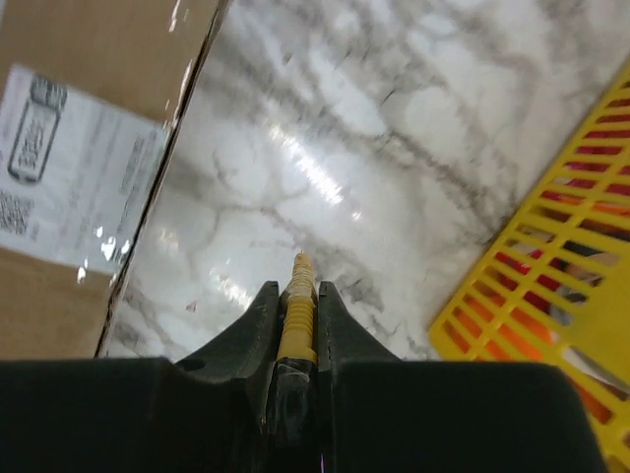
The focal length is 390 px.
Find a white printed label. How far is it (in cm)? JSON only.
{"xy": [80, 158], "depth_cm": 16.8}
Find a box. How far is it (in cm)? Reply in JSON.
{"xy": [96, 73], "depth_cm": 16.0}
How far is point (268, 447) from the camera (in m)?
0.08
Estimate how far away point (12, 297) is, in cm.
17.8
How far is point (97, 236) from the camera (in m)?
0.18
